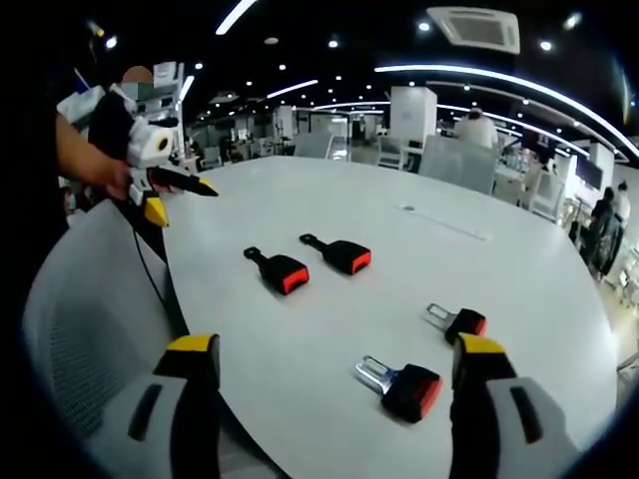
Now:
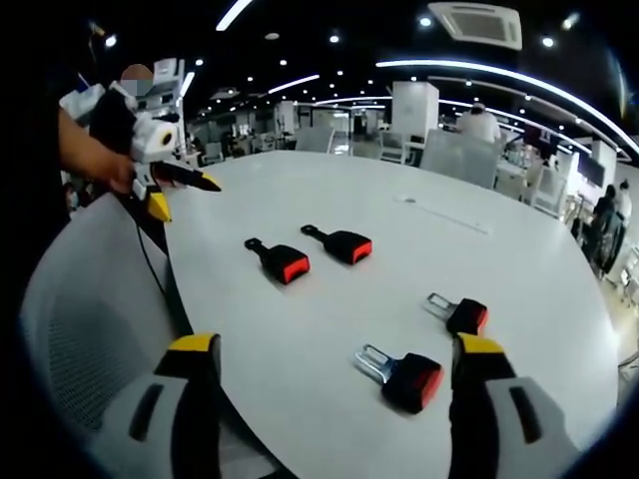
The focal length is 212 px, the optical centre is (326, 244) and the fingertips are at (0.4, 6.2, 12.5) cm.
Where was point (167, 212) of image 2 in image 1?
[164, 216]
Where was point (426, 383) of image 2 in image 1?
[425, 394]
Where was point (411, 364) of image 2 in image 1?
[411, 375]
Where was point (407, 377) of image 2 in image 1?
[407, 388]
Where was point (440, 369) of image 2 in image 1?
[439, 380]
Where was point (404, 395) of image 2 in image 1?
[404, 405]
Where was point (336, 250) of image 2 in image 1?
[336, 261]
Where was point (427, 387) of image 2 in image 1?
[426, 398]
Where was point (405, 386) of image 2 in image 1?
[405, 397]
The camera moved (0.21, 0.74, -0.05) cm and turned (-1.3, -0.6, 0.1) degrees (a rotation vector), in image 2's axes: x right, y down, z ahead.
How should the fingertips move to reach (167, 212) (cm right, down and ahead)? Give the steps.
In image 1: (164, 216)
Lens distortion: too large to triangulate
Depth by eye ≈ 21.3 cm
Right of the camera ≈ -20.6 cm
Down from the camera ≈ -4.2 cm
Offset = (right, down, depth) − fingertips = (-20.6, -4.2, 21.3) − (0.4, 6.2, 12.5) = (-21.0, -10.4, 8.8) cm
Between the fingers? no
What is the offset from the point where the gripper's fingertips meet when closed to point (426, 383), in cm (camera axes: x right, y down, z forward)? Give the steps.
In image 1: (425, 394)
Lens distortion: too large to triangulate
Depth by eye ≈ 13.6 cm
Right of the camera ≈ 8.5 cm
Down from the camera ≈ 11.8 cm
Offset = (right, down, depth) − fingertips = (8.5, 11.8, 13.6) − (0.4, 6.2, 12.5) = (8.1, 5.6, 1.1) cm
Between the fingers? no
